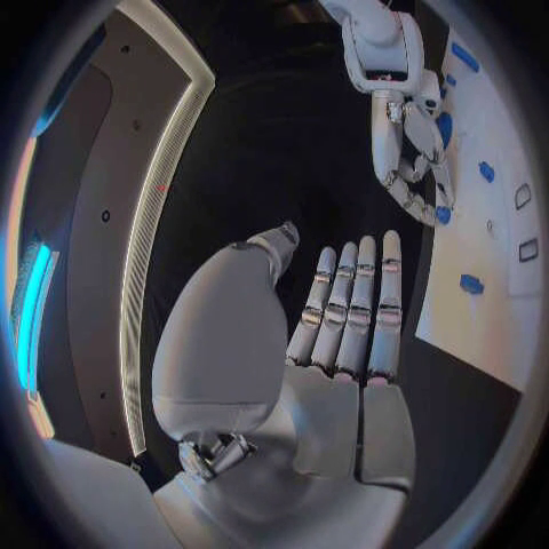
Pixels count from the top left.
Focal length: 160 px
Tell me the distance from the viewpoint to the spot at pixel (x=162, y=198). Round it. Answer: 91 centimetres
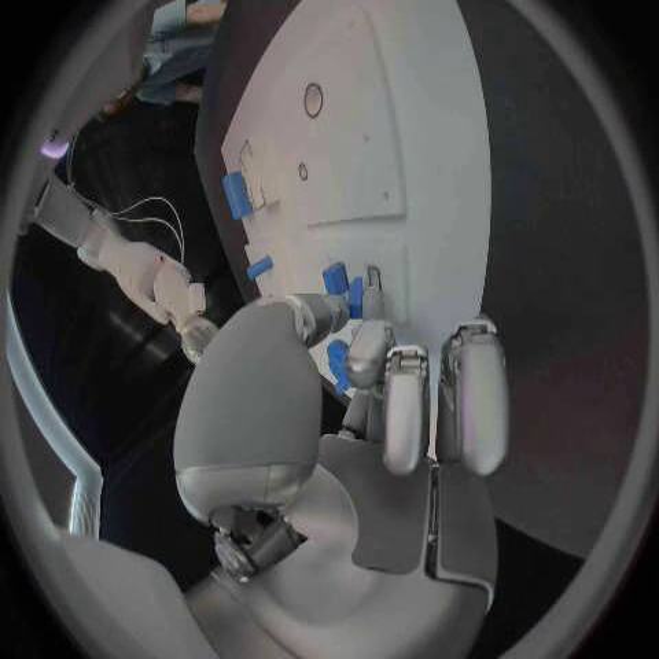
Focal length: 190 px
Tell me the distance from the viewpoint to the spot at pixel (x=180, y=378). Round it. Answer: 108 centimetres
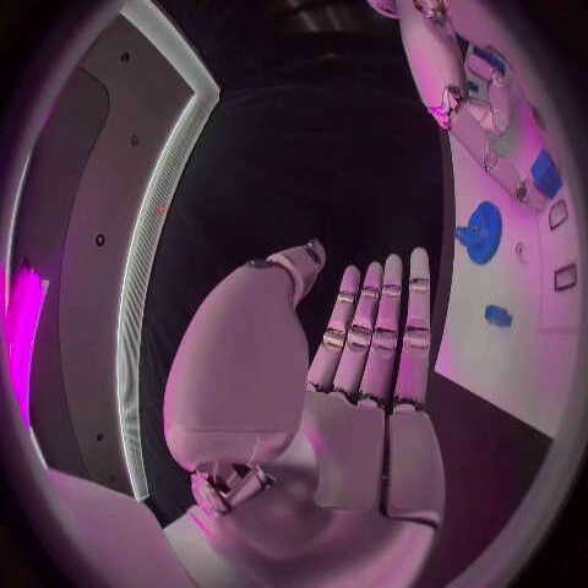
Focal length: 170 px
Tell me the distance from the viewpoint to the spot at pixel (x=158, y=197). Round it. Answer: 82 centimetres
